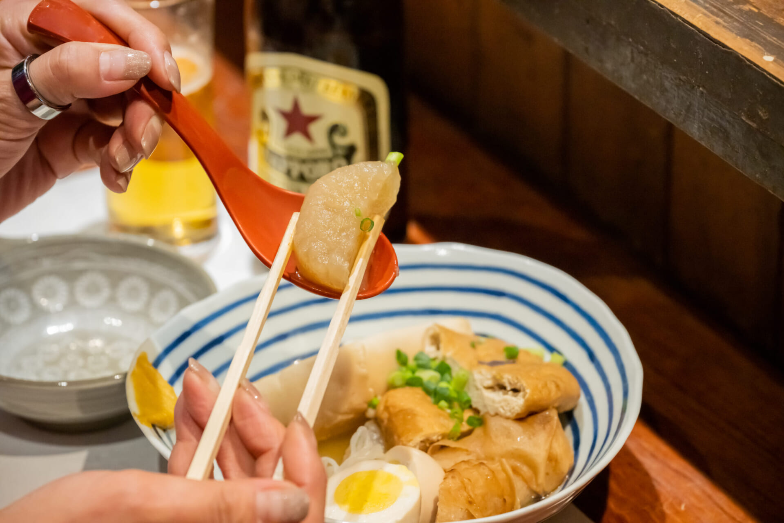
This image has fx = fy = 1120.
Question: What's the overall length of the silver ring at pixel 32,92 (centimetres)? No need to be exact. Return JSON.
Answer: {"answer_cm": 2}

